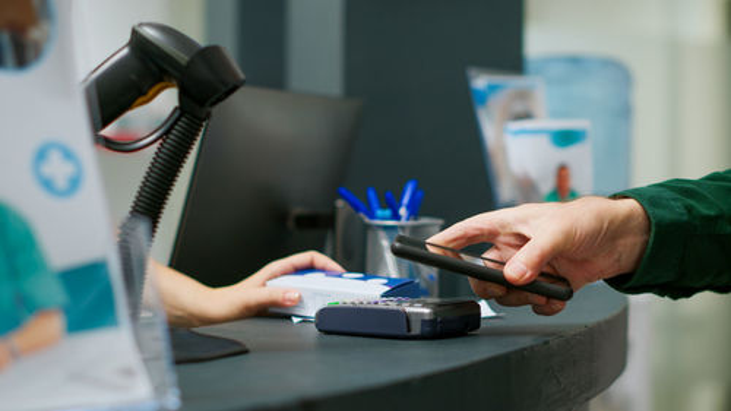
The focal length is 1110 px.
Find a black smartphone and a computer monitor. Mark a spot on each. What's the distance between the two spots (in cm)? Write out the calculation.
Black smartphone: at (477, 266), depth ≈ 97.7 cm
Computer monitor: at (262, 182), depth ≈ 126.3 cm
Offset across the image ≈ 23.0 cm
Depth offset = 126.3 - 97.7 = 28.6 cm
Distance = √(offset across the image² + depth offset²) = √(23.0² + 28.6²) = 36.7 cm
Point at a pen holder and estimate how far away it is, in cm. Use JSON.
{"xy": [395, 264], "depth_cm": 124.0}
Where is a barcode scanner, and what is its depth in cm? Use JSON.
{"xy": [176, 135], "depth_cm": 96.1}
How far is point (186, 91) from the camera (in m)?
0.945
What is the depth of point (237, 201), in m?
1.233
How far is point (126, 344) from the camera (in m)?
0.701
